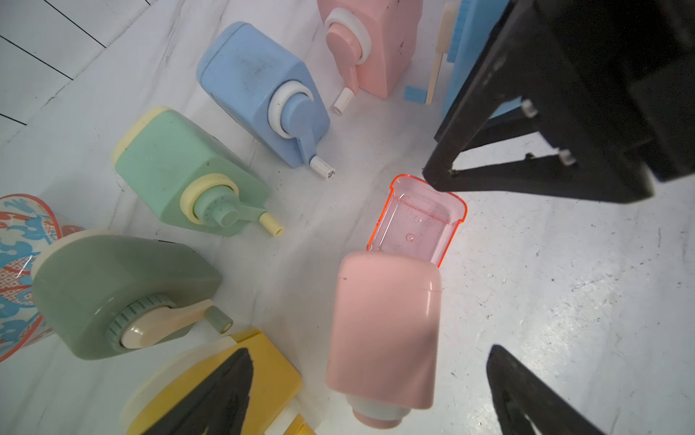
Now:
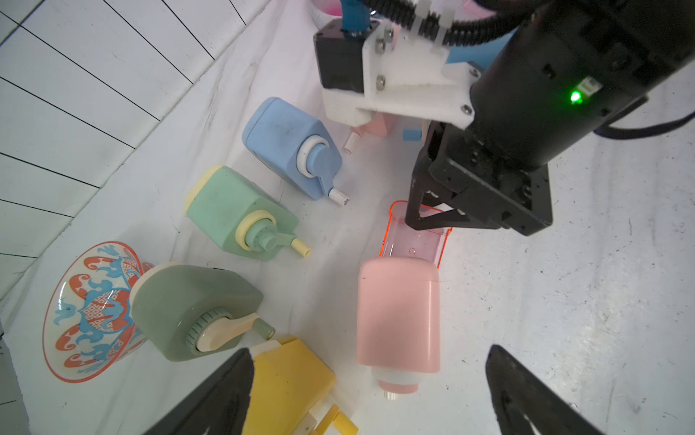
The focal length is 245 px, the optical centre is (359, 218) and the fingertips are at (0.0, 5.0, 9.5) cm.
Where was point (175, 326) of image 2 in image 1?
[90, 314]
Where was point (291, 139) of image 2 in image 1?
[262, 82]
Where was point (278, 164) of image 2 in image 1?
[242, 115]
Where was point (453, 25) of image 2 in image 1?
out of view
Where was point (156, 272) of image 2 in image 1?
[67, 243]
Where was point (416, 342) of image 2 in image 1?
[407, 369]
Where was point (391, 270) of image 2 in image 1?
[380, 272]
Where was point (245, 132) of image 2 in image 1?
[200, 66]
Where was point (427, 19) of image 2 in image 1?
out of view
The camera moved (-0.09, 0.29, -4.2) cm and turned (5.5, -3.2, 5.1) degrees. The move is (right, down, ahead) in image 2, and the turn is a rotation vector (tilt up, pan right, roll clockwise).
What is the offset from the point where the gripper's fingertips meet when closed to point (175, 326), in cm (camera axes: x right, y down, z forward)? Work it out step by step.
Same point in image 1: (90, 314)
Lens distortion: small
Without the rotation = (90, 314) rotated by (-5.5, 3.2, -5.1) degrees = (117, 359)
Disparity in x = 117 − 175 = -58 px
Pixels from centre = 117 − 359 = -242 px
Depth = (focal length × move right − pixels from centre × move ahead) / disparity = (245 × (-0.09) − (-242) × (-4.2)) / (-58) = (-22.05 − 1016.4) / (-58) = -1038.45 / (-58) = 17.9 cm
Right of the camera ≈ -13.6 cm
Down from the camera ≈ 7.4 cm
Offset = (right, down, depth) − fingertips = (-13.6, 7.4, 17.9) − (0.0, 5.0, 9.5) = (-13.6, 2.4, 8.4) cm
Between the fingers? no
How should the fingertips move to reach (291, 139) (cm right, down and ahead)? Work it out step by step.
Same point in image 1: (262, 82)
Lens distortion: small
Without the rotation = (262, 82) rotated by (-5.5, 3.2, -5.1) degrees = (272, 121)
Disparity in x = 272 − 291 = -19 px
Pixels from centre = 272 − 359 = -87 px
Depth = (focal length × move right − pixels from centre × move ahead) / disparity = (245 × (-0.09) − (-87) × (-4.2)) / (-19) = (-22.05 − 365.4) / (-19) = -387.45 / (-19) = 20.4 cm
Right of the camera ≈ -5.7 cm
Down from the camera ≈ -6.2 cm
Offset = (right, down, depth) − fingertips = (-5.7, -6.2, 20.4) − (0.0, 5.0, 9.5) = (-5.7, -11.2, 10.9) cm
Between the fingers? no
